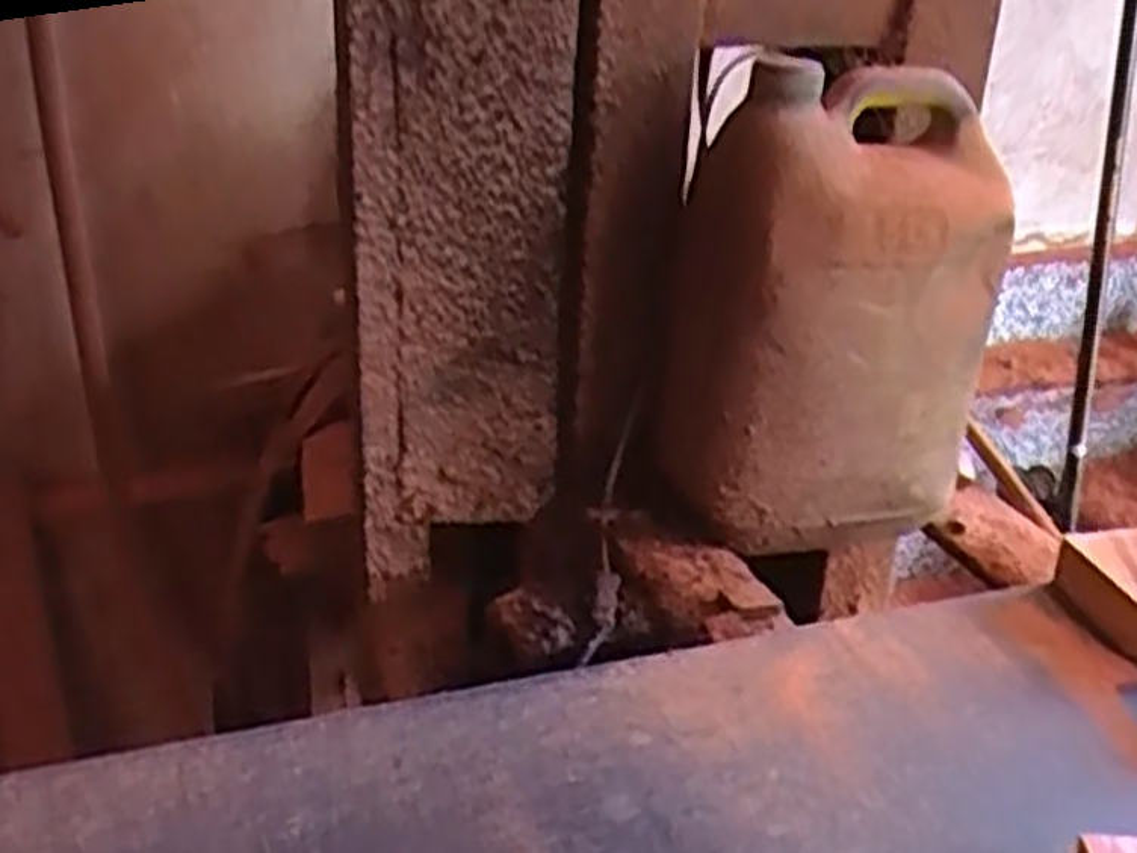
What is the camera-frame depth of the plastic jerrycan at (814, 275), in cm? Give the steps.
Opposite edges: (864, 66), (798, 553)
True span parallel to the image plane ~ 30.0 cm
Span in pixels = sqrt((864 - 798)**2 + (553 - 66)**2) = 491 px
Focal length ~ 1220 px
Depth = focal length * true span / span in pixels = 1220 * 30.0 / 491 = 74.5 cm
